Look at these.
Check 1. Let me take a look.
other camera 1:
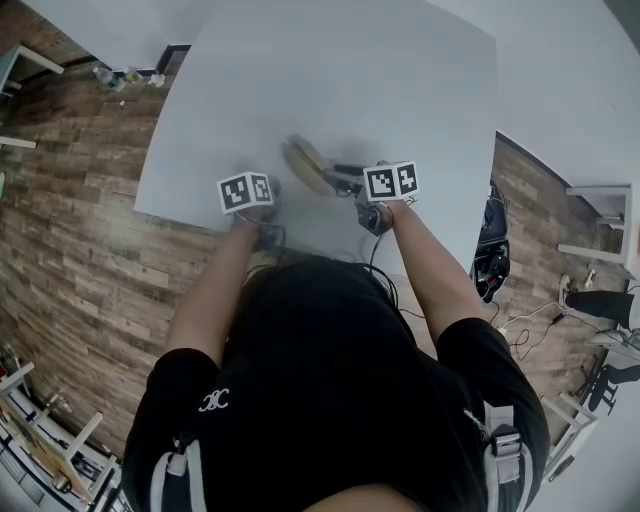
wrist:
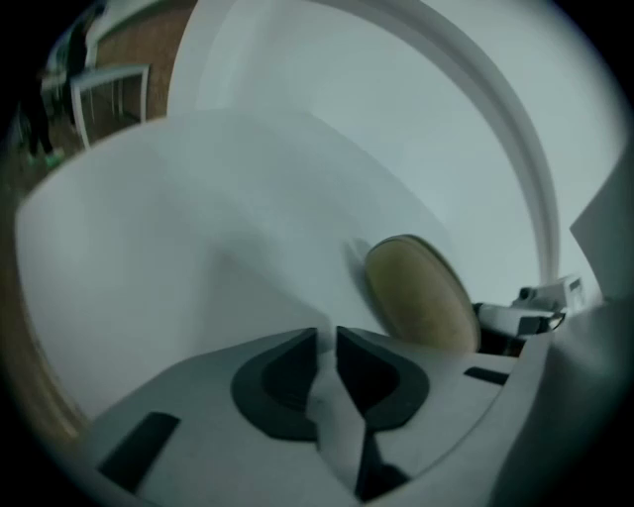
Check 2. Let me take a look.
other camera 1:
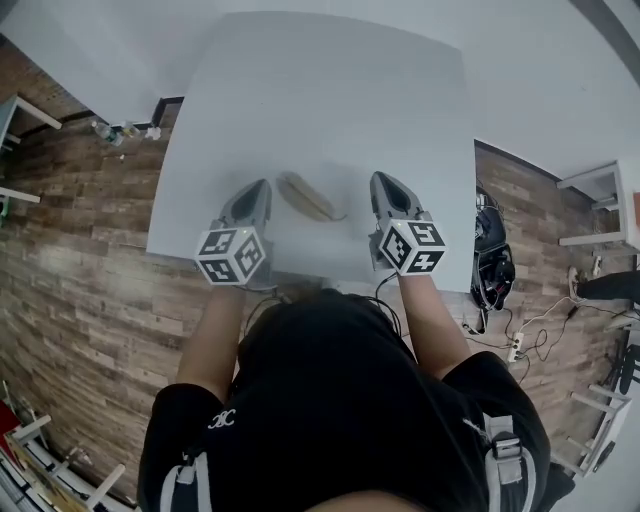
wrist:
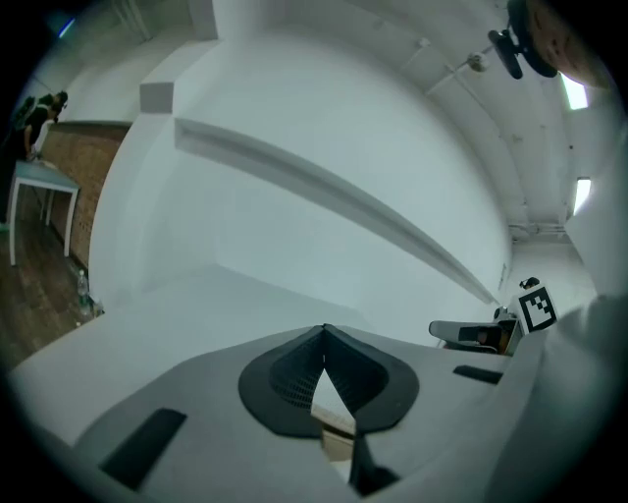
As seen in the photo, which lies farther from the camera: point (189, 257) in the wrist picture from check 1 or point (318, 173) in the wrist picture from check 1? point (318, 173) in the wrist picture from check 1
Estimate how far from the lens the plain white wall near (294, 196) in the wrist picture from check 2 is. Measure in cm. 90.6 cm
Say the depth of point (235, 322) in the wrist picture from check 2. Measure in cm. 40.6 cm
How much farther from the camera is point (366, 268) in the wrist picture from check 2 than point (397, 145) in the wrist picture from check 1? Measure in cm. 45.5 cm
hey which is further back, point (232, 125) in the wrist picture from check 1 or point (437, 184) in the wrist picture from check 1 point (437, 184) in the wrist picture from check 1
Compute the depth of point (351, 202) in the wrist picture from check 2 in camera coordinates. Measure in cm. 100.6 cm
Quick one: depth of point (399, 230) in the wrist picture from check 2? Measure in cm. 113.3 cm
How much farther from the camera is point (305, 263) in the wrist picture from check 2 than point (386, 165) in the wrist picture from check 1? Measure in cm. 24.7 cm
